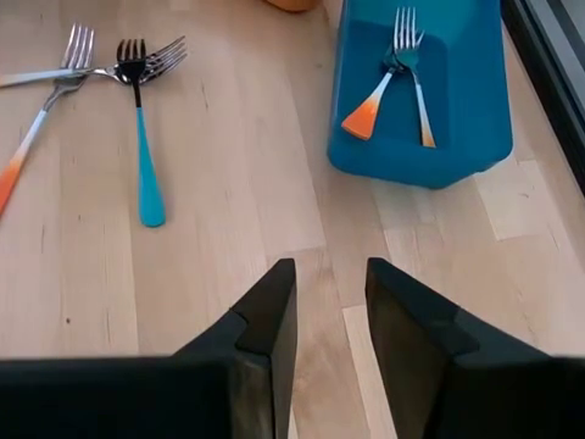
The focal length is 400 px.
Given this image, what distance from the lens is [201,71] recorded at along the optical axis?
1.109 feet

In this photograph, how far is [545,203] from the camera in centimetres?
34.2

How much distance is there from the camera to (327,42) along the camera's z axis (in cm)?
36.8

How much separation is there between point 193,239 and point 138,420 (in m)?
0.26

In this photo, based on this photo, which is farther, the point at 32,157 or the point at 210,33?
the point at 210,33

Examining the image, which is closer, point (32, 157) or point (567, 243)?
point (32, 157)

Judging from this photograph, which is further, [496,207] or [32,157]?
[496,207]

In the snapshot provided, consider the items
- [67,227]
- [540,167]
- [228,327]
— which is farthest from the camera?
[540,167]

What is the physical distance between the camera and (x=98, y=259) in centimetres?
27.3

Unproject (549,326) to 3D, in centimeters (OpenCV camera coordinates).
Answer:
(19.8, 8.2, 30.3)

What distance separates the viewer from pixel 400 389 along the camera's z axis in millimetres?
81

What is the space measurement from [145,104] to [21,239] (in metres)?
0.14

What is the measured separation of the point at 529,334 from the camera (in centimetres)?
29.9

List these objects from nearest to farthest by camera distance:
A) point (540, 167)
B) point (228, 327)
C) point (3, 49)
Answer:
1. point (228, 327)
2. point (3, 49)
3. point (540, 167)

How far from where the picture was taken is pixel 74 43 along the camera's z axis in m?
0.33

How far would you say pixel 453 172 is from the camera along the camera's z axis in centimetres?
29.4

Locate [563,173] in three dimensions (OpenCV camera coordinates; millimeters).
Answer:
(244, -41, 355)

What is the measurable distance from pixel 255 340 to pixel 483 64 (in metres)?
0.34

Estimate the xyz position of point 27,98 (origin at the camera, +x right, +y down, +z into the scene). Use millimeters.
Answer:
(-207, -95, 307)

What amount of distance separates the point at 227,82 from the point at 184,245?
147 mm

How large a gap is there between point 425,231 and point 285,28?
0.733ft

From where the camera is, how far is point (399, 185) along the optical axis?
1.073 feet

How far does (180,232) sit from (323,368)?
0.456ft
